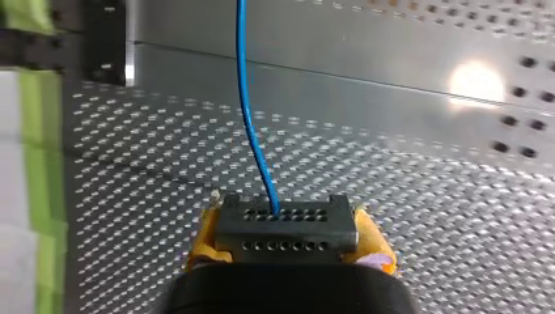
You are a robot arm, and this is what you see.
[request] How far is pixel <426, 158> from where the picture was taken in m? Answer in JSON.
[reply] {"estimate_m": 0.442}
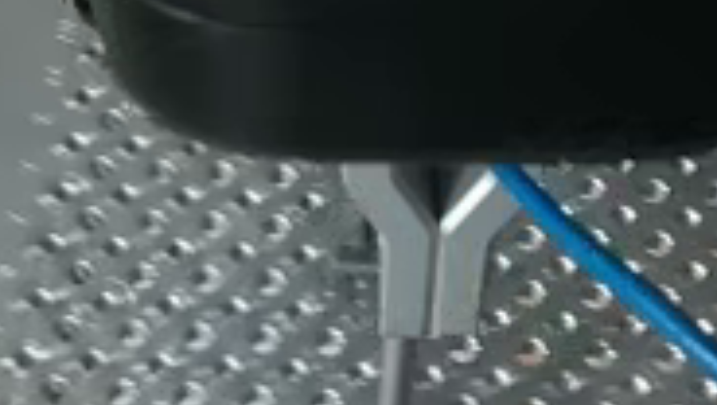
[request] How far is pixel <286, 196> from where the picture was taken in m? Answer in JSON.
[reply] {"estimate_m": 0.381}
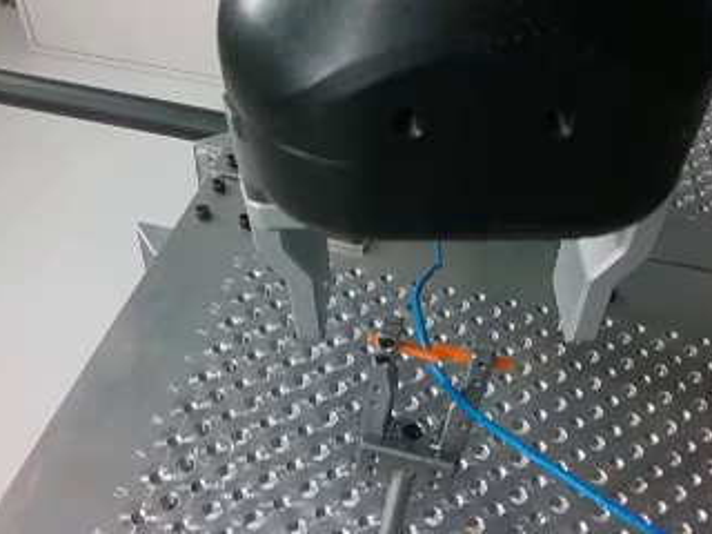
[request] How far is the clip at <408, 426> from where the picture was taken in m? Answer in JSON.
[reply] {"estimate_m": 0.208}
